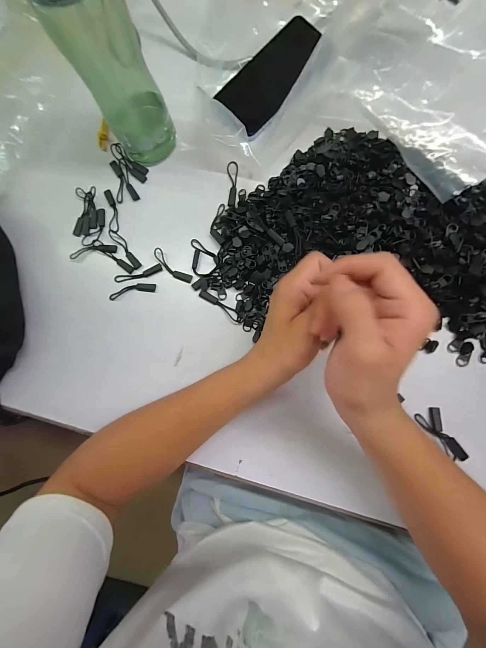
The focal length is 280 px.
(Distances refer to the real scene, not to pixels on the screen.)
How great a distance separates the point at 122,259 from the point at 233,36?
0.321 meters

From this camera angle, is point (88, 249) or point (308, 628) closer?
point (308, 628)

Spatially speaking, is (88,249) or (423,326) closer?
(423,326)

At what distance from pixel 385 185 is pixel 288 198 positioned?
11.1 centimetres

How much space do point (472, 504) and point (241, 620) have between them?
8.27 inches

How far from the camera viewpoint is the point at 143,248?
1.147ft

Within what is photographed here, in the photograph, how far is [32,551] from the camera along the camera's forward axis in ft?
0.673

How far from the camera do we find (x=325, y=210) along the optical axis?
31.5cm

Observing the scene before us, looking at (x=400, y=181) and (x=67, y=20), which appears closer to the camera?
(x=67, y=20)

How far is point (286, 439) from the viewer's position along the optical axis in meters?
0.306

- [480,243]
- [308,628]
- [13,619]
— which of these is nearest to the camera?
[13,619]

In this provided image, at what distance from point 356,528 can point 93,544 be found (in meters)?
0.313

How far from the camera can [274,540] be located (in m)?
0.315

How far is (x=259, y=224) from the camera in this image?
324mm

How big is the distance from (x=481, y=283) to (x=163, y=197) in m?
0.378

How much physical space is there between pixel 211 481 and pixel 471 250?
446 millimetres

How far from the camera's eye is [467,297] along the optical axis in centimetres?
29.1

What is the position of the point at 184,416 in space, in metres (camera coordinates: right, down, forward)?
(-0.055, 0.086, 0.257)

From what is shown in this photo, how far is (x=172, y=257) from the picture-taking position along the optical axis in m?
0.344

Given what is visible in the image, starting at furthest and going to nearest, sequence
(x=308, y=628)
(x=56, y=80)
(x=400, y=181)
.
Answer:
(x=56, y=80)
(x=400, y=181)
(x=308, y=628)

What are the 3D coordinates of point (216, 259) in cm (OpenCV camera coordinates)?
(-3.2, -7.9, 33.7)

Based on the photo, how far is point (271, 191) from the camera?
33.8cm

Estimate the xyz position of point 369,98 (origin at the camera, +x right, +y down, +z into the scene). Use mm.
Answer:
(142, -254, 312)
